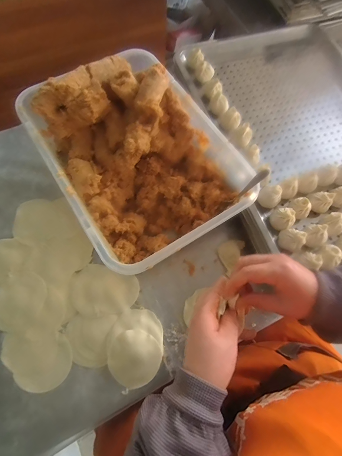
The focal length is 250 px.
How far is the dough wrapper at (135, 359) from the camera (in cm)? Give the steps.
Edge pixels: (135, 328), (135, 389)
Real span: about 9.7 cm
Apparent span = 389 - 328 = 61 px
Distance = focal length * real span / apparent span = 250 * 9.7 / 61 = 39.8 cm
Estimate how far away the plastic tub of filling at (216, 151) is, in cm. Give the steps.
Edge pixels: (43, 81), (152, 268)
Real span: about 38.5 cm
Apparent span = sqrt((152 - 43)^2 + (268 - 81)^2) = 216 px
Distance = focal length * real span / apparent span = 250 * 38.5 / 216 = 44.6 cm
